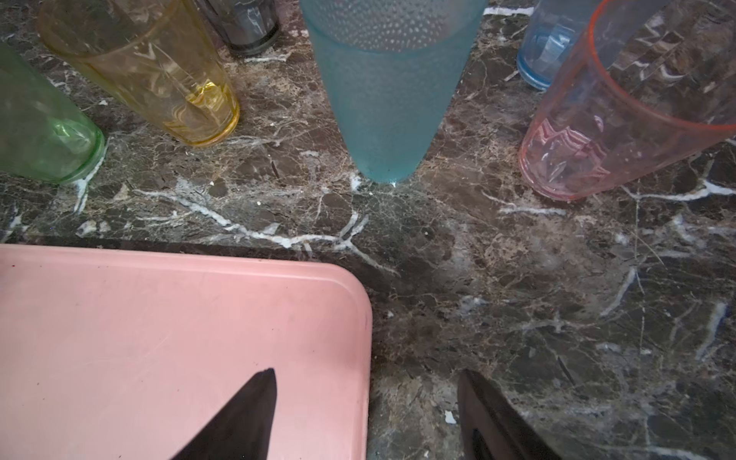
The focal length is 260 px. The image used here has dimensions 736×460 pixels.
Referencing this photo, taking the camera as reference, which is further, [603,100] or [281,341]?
[281,341]

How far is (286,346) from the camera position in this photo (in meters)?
0.177

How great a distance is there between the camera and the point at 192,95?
0.183 metres

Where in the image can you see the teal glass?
[390,100]

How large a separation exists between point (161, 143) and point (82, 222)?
88mm

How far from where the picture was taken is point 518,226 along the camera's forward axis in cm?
19.3

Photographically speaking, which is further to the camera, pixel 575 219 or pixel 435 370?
pixel 575 219

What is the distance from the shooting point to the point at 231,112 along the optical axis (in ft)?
0.727

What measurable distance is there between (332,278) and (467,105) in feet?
0.591

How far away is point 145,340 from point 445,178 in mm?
249

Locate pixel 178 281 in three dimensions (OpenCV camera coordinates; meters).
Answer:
(-0.140, 0.030, 0.194)

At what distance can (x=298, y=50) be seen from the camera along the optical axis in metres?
0.255

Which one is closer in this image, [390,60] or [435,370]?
[390,60]

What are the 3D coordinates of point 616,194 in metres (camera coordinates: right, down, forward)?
(0.190, -0.031, 0.195)

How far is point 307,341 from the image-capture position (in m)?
0.177

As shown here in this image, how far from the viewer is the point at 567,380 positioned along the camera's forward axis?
0.164 meters

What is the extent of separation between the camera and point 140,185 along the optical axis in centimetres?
22.3

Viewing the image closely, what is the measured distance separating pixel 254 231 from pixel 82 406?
6.12 inches
